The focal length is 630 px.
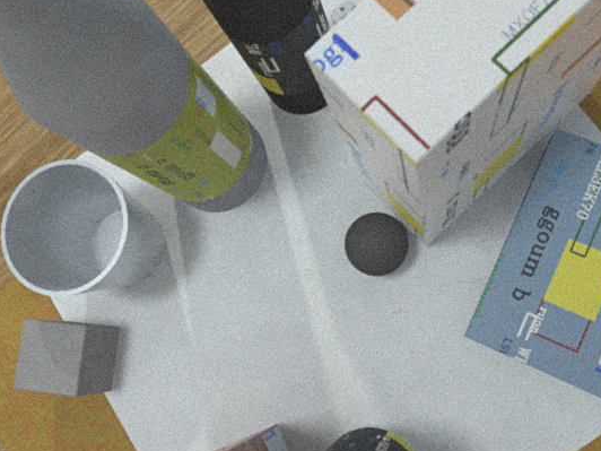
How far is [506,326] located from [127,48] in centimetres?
26.8

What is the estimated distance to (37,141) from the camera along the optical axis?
131.7 cm

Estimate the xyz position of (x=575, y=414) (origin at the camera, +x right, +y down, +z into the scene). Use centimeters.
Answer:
(17.6, 12.1, 39.4)

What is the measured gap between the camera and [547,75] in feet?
0.890

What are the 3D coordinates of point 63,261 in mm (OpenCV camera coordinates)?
(-166, 25, 446)

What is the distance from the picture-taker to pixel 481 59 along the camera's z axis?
0.227 m

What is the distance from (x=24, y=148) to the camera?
1.321m

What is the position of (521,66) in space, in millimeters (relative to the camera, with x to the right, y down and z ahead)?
(79, -57, 224)

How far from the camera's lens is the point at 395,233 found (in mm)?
400

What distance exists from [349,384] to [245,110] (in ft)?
0.707

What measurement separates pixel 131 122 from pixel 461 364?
0.856ft

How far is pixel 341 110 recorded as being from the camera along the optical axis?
27.3cm

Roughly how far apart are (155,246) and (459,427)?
241mm

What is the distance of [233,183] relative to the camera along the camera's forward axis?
0.424m

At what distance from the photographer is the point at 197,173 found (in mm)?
378

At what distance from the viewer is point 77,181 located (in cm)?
42.9
